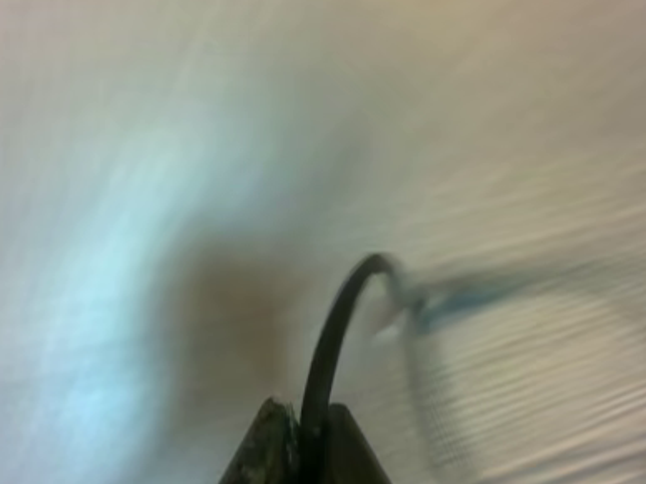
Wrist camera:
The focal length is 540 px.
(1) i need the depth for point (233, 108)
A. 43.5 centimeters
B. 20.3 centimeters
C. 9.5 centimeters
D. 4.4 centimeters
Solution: B
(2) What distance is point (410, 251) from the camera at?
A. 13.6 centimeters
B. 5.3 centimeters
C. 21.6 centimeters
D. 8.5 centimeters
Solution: C
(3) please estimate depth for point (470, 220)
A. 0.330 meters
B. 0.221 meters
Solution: B
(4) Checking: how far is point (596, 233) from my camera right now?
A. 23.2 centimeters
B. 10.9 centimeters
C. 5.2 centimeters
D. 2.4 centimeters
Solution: A
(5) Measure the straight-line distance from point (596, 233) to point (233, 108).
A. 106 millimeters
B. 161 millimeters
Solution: B
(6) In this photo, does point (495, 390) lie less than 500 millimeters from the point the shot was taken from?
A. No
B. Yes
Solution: B
